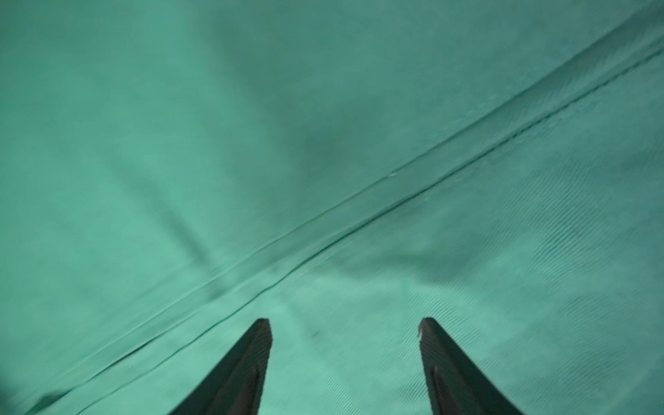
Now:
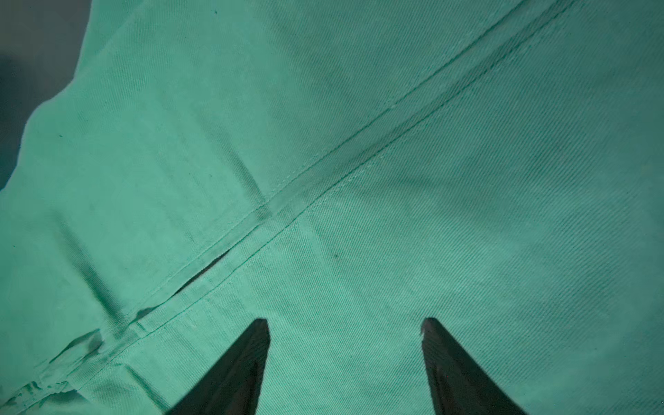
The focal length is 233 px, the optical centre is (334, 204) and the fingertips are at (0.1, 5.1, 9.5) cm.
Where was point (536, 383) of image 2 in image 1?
out of view
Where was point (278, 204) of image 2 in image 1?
[238, 278]
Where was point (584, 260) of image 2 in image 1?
[586, 340]
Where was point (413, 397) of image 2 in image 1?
out of view
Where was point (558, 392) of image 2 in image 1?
out of view
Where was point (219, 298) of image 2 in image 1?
[161, 380]
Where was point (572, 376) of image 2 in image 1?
out of view
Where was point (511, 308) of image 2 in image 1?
[509, 384]
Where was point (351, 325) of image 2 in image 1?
[332, 403]
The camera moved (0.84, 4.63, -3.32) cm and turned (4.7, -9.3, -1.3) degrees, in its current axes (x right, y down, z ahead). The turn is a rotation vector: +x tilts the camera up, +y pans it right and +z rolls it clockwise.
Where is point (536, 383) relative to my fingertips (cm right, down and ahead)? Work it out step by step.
Match in image 1: out of view, so can't triangulate
Depth by eye ≈ 14.0 cm
Right of the camera ≈ 12.1 cm
Down from the camera ≈ 10.1 cm
From the fingertips = (right, down, depth) - fingertips = (12.1, 10.1, 14.0) - (0.1, 5.1, 9.5) = (12.0, 5.0, 4.5) cm
Between the fingers? no
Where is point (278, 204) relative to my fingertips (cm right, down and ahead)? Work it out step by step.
Match in image 1: (238, 278)
Lens distortion: small
Corrected for the turn = (238, 278) rotated by (-4.7, 9.3, 1.3) degrees = (276, 293)
Parallax in y = 293 - 204 = 89 px
Pixels from centre = 293 - 204 = 89 px
Depth = (focal length · move down - pixels from centre · move ahead) / parallax = (233 · 4.63 - 89 · (-3.32)) / 89 = (1078.79 - (-295.48)) / 89 = 1374.27 / 89 = 15.4 cm
Right of the camera = (x - centre x) · depth / focal length = (278 - 334) · 15.4 / 233 = -3.7 cm
Down from the camera = (y - centre y) · depth / focal length = (204 - 204) · 15.4 / 233 = 0.0 cm
From the fingertips = (right, down, depth) - fingertips = (-3.7, 0.0, 15.4) - (0.1, 5.1, 9.5) = (-3.8, -5.1, 5.9) cm
Between the fingers? no
